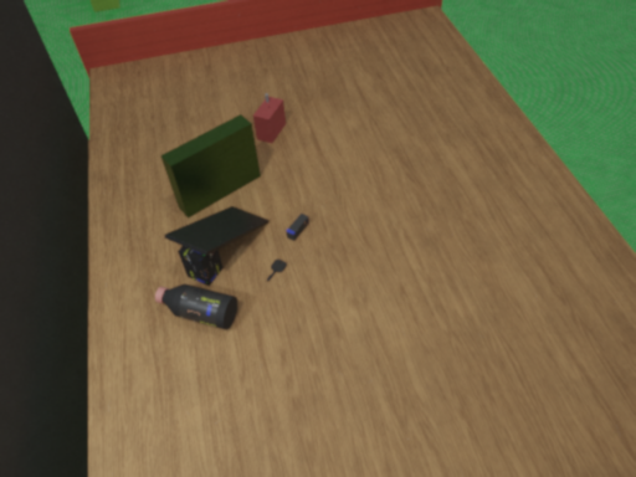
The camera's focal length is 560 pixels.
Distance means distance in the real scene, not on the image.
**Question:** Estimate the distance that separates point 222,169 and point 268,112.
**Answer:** around 20.6cm

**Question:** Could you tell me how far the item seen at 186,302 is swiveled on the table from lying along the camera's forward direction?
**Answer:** around 69°

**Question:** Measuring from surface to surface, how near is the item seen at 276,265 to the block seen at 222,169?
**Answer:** around 21.2cm

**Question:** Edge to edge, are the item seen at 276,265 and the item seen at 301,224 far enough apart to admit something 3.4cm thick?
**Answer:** yes

